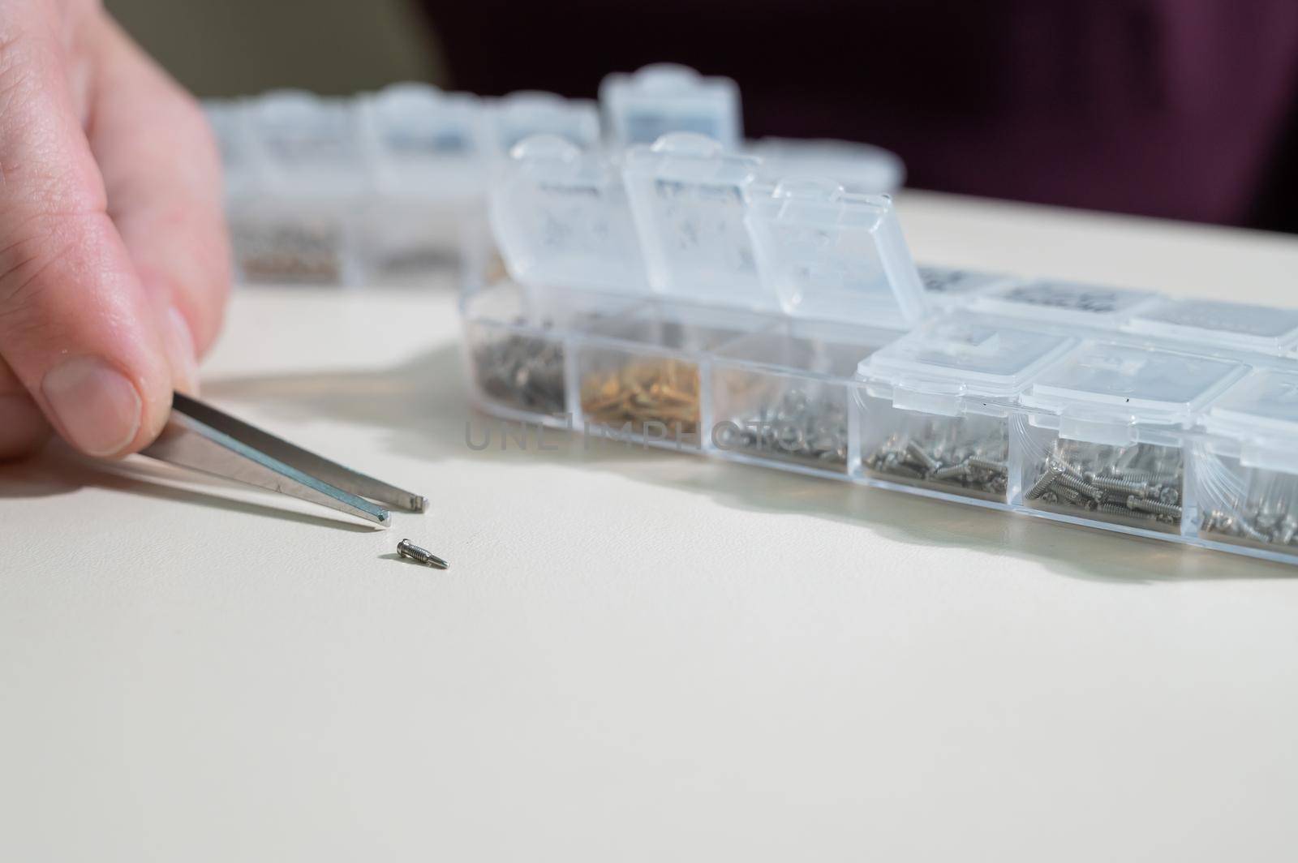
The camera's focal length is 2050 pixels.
- Estimate depth: the metal tweezers at (270, 464). Roughly is fine.
- 27 cm
- Estimate depth: the hinged plastic lid at (1131, 386). Roughly is fine.
- 25 cm
- Estimate depth: pixel (1270, 501). Roughly is fine.
- 24 cm
